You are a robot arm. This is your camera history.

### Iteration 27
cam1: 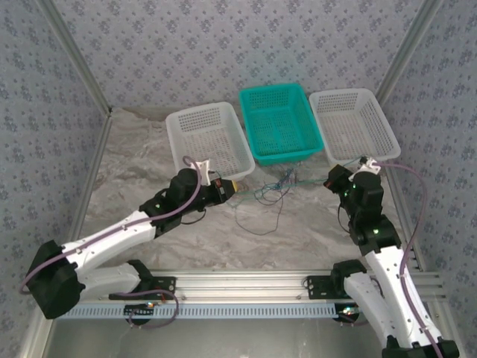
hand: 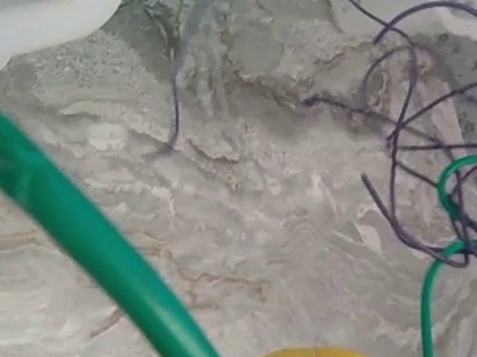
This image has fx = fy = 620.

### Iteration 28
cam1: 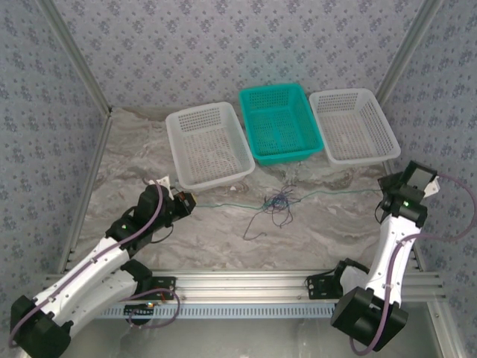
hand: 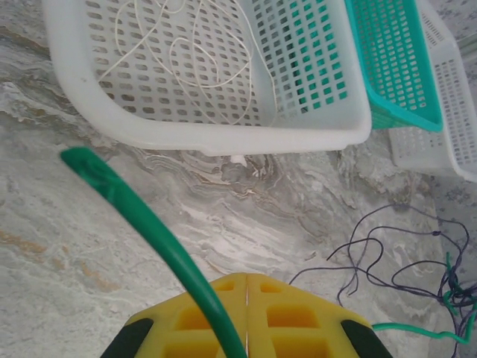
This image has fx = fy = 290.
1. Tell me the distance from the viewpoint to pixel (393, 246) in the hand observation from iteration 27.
It's 49.3 centimeters away.
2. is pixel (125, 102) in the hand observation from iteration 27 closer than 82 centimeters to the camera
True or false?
True
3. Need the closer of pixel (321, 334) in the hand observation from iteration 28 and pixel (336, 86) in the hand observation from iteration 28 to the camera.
Pixel (321, 334) in the hand observation from iteration 28.
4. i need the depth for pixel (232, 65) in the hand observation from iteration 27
About 40.7 centimeters.
